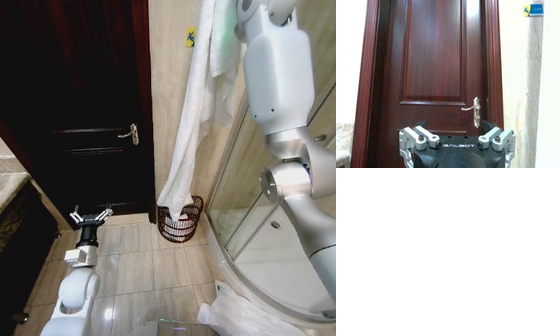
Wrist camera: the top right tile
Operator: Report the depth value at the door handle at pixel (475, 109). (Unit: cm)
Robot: 69.3 cm
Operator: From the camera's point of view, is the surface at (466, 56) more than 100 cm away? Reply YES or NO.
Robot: NO
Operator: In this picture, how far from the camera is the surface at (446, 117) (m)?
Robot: 0.698 m
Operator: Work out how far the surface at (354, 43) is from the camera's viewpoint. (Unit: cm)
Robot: 68.7 cm
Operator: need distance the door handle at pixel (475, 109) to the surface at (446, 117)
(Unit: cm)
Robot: 18.1 cm
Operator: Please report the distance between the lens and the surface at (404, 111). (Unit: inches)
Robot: 27.7 in
